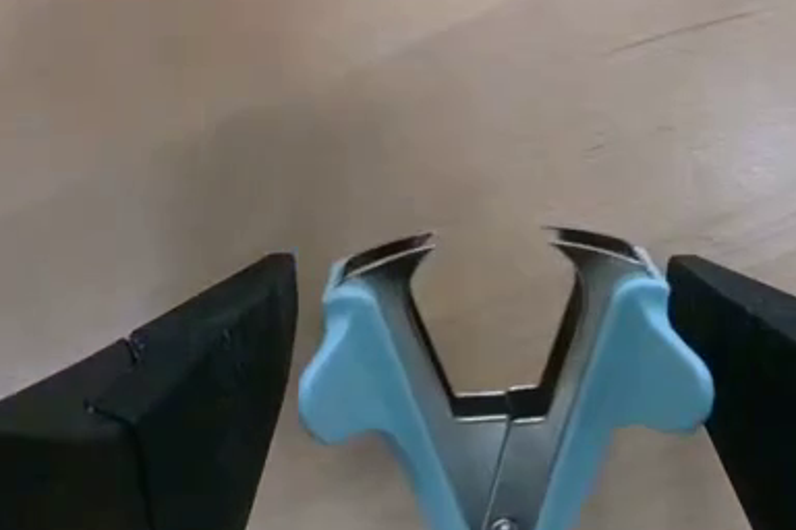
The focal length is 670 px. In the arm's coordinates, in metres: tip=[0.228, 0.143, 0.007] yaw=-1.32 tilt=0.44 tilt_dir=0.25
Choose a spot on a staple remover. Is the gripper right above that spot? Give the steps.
Staple remover: pixel (467, 448)
Going straight down, the gripper lands at: (475, 290)
Offset right in the picture ≈ -0.003 m
Offset up in the picture ≈ -0.022 m
Picture right, in the arm's axes = (cos(yaw), sin(yaw)) = (cos(-1.32), sin(-1.32)) = (0.248, -0.969)
Picture up, in the arm's axes = (-sin(yaw), cos(yaw)) = (0.969, 0.248)
Move = offset right × picture right + offset up × picture up = -0.003 × (0.248, -0.969) + (-0.022) × (0.969, 0.248) = (-0.022, -0.003) m
New position = tip + move = (0.228, 0.143) + (-0.022, -0.003) = (0.206, 0.140) m
Distance to move = √((-0.022)² + (-0.003)²) = 0.022 m
Lined up (within 0.02 m)? 0.022 ≥ 0.02, so no
